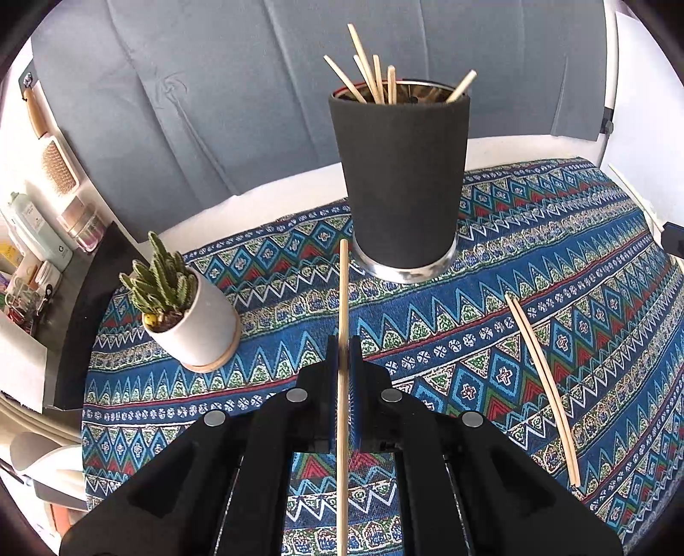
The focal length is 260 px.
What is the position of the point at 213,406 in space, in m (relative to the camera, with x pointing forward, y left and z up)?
(0.199, 0.116, -0.116)

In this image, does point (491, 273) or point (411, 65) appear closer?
point (491, 273)

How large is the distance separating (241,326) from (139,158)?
12.77 inches

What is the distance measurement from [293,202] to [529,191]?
364 millimetres

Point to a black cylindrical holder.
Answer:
(401,180)

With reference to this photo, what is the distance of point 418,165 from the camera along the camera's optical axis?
16.0 cm

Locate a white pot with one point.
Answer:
(188, 315)

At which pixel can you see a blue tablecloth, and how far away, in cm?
(556, 264), 22.1 cm

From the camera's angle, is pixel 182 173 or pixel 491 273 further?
pixel 182 173

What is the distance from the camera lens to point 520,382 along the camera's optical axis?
0.544 feet

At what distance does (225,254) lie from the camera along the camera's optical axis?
0.313 m

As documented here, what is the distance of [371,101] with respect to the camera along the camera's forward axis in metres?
0.193

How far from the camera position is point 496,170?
0.340 metres

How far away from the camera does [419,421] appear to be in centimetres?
6.7

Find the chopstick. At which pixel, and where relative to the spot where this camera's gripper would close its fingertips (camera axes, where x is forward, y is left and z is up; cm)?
[343, 307], offset (1.1, -0.2, 1.9)

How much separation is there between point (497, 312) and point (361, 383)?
0.182m

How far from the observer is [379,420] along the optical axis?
0.238 feet

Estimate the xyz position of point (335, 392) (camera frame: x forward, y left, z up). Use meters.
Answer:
(0.085, 0.002, -0.039)

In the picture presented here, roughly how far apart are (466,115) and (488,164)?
32.4 cm

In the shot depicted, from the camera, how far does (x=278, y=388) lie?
20.3cm

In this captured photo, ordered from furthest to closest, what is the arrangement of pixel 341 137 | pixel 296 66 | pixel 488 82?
pixel 488 82 → pixel 296 66 → pixel 341 137
